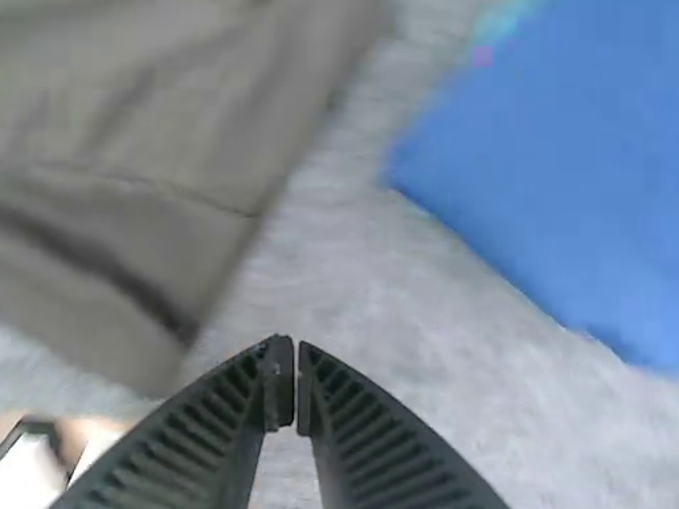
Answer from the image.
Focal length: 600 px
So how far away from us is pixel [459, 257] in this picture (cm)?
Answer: 25.2
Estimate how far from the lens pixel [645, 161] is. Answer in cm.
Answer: 20.8
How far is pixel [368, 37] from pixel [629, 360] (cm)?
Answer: 16.2
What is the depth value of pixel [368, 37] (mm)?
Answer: 225
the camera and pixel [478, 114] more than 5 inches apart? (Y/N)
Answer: Y
